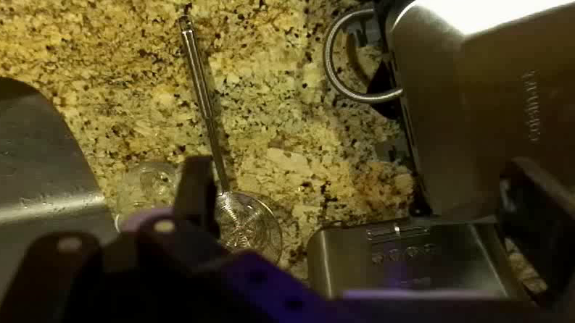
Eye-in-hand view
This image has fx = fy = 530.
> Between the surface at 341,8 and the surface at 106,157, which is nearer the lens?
surface at 341,8
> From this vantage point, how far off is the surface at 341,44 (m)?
0.649
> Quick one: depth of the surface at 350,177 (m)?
0.759
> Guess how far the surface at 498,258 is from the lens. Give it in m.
0.706
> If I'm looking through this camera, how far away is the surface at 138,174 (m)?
0.743
